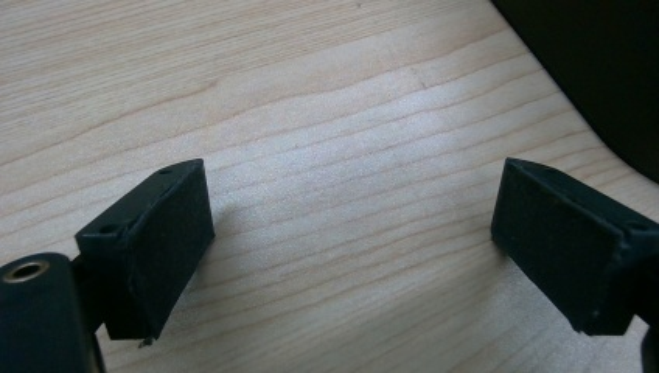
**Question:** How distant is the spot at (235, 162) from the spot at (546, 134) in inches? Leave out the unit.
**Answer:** 4

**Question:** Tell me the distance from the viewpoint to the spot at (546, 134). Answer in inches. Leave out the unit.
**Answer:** 4

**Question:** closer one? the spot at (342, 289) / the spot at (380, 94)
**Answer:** spot at (342, 289)

